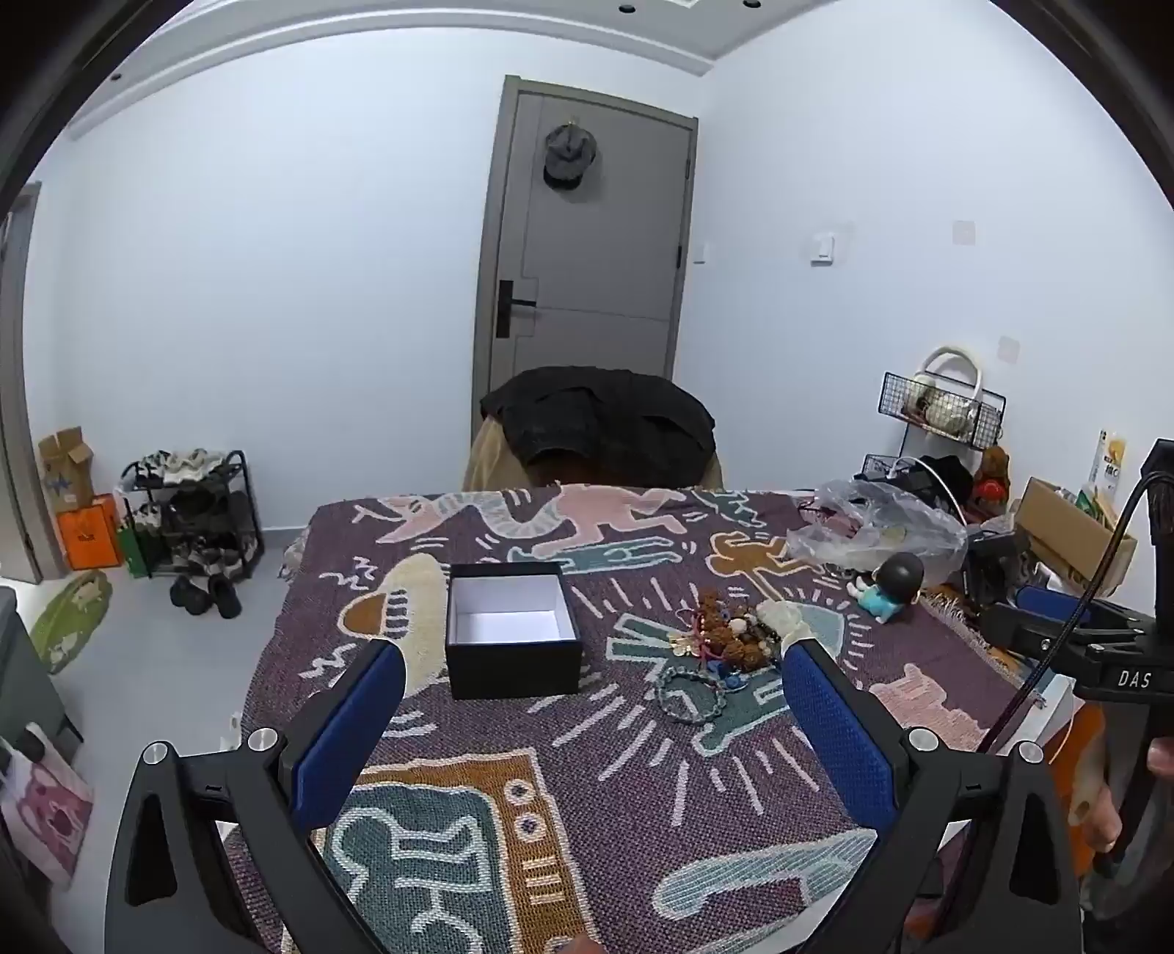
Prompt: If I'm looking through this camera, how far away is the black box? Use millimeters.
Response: roughly 433 millimetres

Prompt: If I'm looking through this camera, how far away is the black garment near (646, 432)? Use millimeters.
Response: roughly 904 millimetres

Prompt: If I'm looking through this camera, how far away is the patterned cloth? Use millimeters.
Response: roughly 232 millimetres

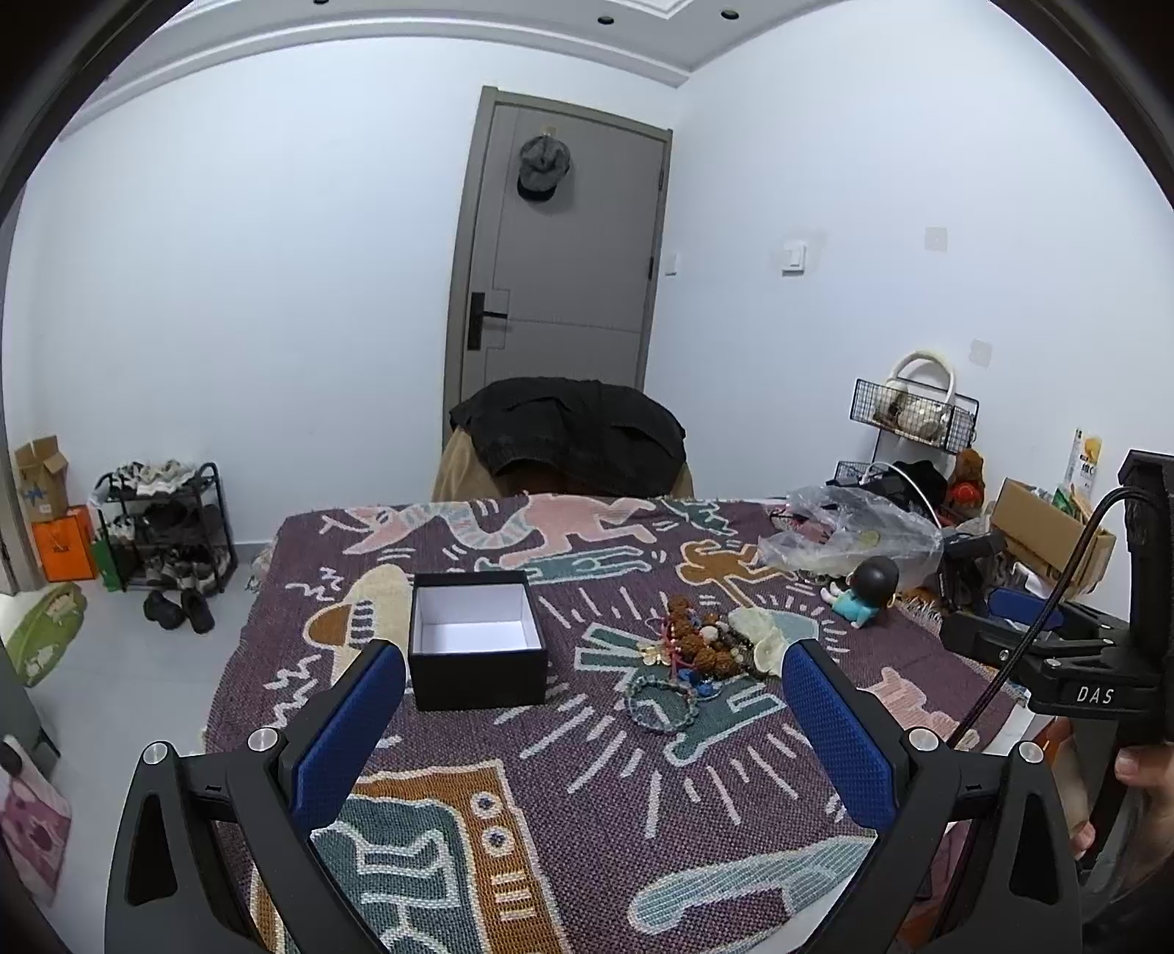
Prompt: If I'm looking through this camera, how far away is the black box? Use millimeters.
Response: roughly 300 millimetres

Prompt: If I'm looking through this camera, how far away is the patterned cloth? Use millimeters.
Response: roughly 236 millimetres

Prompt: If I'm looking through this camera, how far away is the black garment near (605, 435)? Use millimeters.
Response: roughly 910 millimetres

